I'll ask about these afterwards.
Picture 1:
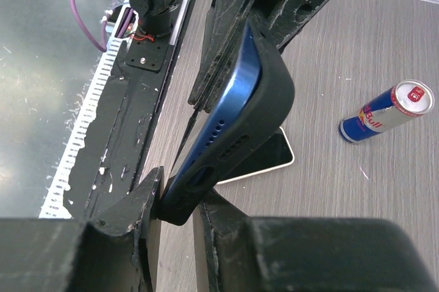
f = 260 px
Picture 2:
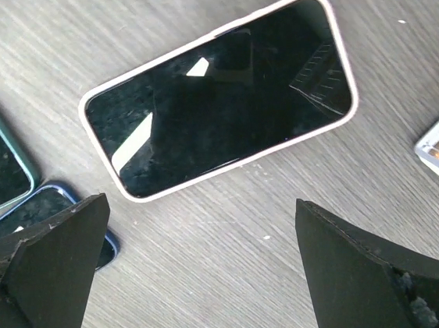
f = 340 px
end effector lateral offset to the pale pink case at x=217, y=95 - right by 0.9 centimetres
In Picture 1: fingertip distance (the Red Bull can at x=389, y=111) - 36.9 centimetres
